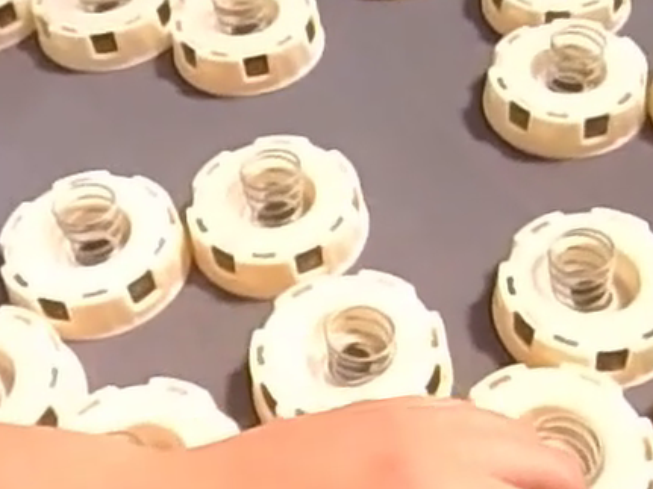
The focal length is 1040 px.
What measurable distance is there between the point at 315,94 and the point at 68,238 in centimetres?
13.0

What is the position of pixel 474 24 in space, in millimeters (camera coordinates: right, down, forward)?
(70, -103, 484)

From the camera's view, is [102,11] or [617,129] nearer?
[617,129]

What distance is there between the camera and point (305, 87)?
468 mm

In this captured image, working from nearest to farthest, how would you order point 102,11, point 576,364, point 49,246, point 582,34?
point 576,364 < point 49,246 < point 582,34 < point 102,11

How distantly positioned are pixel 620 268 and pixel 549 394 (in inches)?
2.34

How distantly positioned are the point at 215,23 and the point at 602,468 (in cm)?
26.9

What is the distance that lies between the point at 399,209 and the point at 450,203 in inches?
0.81

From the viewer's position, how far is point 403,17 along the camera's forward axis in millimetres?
499

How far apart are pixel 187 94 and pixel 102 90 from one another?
0.040 m

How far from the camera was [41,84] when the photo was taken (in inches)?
19.22

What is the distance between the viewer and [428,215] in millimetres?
405

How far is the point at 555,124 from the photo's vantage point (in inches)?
16.26

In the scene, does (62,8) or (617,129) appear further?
(62,8)

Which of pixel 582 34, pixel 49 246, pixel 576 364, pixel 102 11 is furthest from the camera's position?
pixel 102 11

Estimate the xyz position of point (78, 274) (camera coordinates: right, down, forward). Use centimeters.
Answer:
(-8.9, 1.1, 38.3)

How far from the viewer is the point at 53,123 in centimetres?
46.9

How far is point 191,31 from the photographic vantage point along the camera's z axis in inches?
18.47

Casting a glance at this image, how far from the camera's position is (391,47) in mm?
481

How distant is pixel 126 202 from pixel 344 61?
0.442 ft

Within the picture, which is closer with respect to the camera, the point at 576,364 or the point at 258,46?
the point at 576,364

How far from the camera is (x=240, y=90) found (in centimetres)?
46.6

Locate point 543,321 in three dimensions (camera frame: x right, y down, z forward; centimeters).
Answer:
(7.3, 2.6, 34.8)
